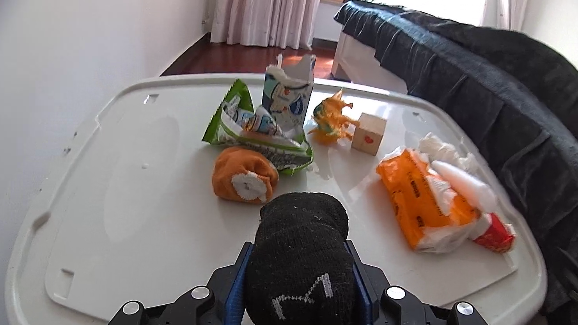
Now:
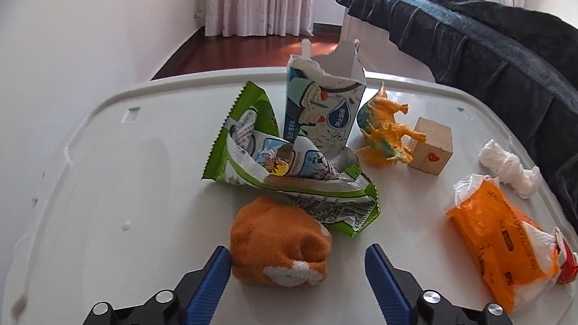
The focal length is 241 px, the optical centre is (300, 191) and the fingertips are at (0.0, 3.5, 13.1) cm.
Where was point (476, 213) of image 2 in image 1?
[392, 169]
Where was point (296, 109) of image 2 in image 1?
[269, 100]
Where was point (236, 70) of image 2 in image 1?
[235, 74]
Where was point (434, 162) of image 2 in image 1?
[369, 143]
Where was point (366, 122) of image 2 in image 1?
[318, 112]
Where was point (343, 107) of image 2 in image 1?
[299, 100]
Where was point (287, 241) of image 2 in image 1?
[246, 161]
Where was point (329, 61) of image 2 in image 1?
[295, 69]
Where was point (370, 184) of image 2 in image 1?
[309, 147]
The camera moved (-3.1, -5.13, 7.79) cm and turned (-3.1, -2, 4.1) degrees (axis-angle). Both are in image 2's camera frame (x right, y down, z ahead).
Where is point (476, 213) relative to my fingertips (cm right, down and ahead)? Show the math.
Match in image 1: (392, 169)
Lens distortion: too large to triangulate
Depth ≈ 13.9 cm
Right of the camera ≈ 12.7 cm
Down from the camera ≈ 1.6 cm
Offset = (right, down, depth) − fingertips = (12.7, 1.6, 13.9) − (0.0, 3.5, 13.1) = (12.7, -1.9, 0.8) cm
Is that point where the fingertips would close? no
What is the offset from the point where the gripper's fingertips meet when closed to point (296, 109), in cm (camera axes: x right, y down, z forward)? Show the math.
Match in image 1: (269, 100)
Lens distortion: too large to triangulate
Depth ≈ 17.3 cm
Right of the camera ≈ -0.2 cm
Down from the camera ≈ -6.1 cm
Offset = (right, down, depth) − fingertips = (-0.2, -6.1, 17.3) − (0.0, 3.5, 13.1) = (-0.2, -9.6, 4.2) cm
Is that point where the fingertips would close? no
